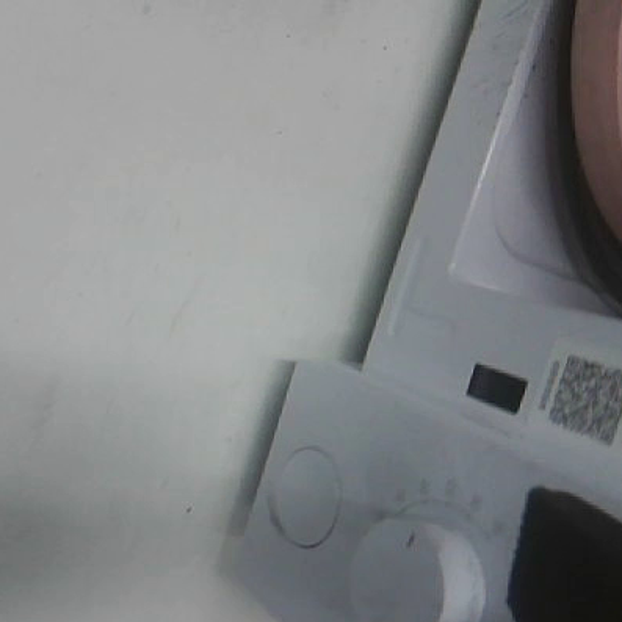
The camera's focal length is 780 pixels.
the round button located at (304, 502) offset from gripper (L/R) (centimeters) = 4 right
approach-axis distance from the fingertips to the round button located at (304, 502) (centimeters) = 15
